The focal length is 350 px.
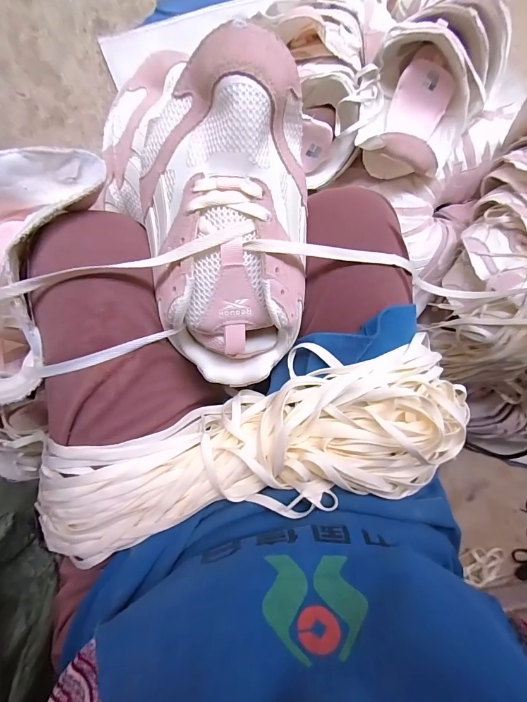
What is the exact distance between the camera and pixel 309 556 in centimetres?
24.8

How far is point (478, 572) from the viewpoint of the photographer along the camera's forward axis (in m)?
0.803

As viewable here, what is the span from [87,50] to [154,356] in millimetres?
758

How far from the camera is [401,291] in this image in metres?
0.307

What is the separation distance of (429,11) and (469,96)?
0.439ft

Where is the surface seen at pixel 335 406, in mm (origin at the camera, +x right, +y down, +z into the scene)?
(61, 46, 299)

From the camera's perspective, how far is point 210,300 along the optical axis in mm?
253

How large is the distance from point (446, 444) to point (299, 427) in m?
0.130

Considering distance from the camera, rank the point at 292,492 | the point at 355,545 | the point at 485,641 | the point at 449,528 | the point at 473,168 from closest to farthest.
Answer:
the point at 485,641
the point at 355,545
the point at 292,492
the point at 449,528
the point at 473,168

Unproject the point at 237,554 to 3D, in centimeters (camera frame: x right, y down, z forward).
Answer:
(-1.8, 14.4, 25.2)

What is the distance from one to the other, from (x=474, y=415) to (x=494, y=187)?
402 millimetres

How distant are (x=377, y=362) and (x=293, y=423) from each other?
0.090 metres

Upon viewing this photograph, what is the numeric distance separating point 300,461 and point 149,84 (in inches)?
14.40

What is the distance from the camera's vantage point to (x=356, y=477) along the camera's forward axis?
291mm

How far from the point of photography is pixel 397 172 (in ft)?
1.985

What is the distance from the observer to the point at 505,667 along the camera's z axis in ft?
0.591

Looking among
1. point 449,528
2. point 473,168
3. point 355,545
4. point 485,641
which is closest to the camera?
point 485,641

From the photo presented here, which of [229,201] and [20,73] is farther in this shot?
[20,73]

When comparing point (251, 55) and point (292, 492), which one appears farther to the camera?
point (292, 492)

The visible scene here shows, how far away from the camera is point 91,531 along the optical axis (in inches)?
10.90

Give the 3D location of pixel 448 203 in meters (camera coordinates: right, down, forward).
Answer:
(0.369, -0.294, 0.701)

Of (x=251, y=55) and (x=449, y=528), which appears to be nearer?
(x=251, y=55)

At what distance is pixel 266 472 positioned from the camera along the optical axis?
29.4 cm
